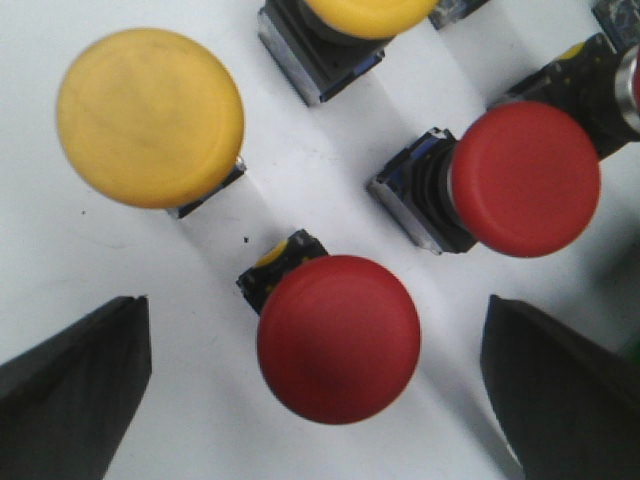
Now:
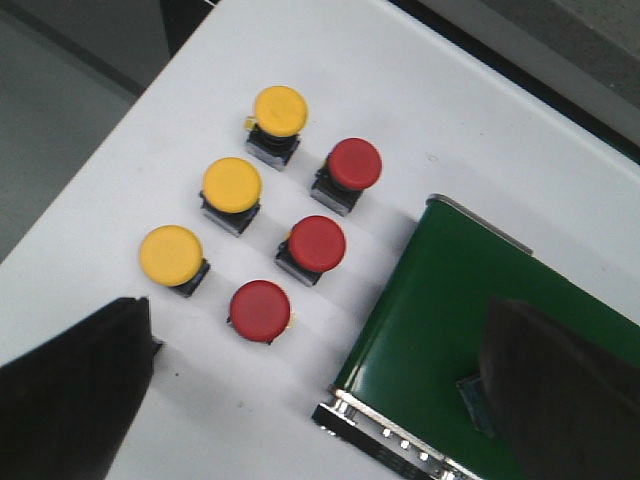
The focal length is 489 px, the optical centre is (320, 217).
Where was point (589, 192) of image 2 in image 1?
out of view
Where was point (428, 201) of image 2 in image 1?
out of view
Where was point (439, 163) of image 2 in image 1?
out of view
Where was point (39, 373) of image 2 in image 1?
on the gripper
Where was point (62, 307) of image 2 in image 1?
[75, 23]
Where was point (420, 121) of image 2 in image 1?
out of view
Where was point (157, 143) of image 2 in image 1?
out of view
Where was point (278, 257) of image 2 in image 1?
[524, 92]
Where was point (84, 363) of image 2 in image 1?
on the gripper
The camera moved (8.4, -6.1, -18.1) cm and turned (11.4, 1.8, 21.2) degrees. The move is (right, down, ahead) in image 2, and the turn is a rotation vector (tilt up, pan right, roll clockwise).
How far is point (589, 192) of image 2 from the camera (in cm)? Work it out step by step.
Same point in image 1: out of view, so can't triangulate
Estimated depth ≈ 45.5 cm
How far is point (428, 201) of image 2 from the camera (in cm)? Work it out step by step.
Same point in image 1: out of view, so can't triangulate
Estimated depth ≈ 35.9 cm
